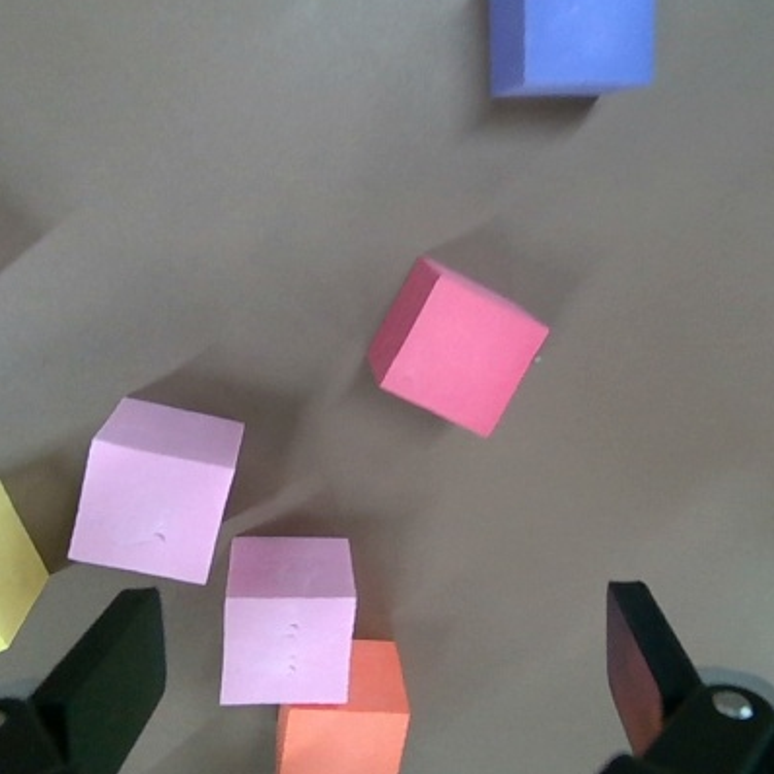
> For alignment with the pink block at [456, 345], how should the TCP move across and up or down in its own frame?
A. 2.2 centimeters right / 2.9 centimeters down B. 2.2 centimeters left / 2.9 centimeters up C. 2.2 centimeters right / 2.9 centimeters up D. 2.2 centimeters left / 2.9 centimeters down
C. 2.2 centimeters right / 2.9 centimeters up
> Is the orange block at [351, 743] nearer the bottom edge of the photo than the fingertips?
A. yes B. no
A. yes
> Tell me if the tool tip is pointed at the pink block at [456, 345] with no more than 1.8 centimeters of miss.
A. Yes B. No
B. No
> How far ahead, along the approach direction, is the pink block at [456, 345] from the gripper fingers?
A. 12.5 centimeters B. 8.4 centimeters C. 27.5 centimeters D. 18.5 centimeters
D. 18.5 centimeters
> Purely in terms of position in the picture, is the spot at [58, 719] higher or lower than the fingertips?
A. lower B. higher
A. lower
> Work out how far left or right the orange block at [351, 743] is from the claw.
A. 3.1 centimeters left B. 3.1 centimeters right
A. 3.1 centimeters left
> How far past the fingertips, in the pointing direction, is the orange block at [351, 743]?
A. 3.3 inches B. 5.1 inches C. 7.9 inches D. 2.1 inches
C. 7.9 inches
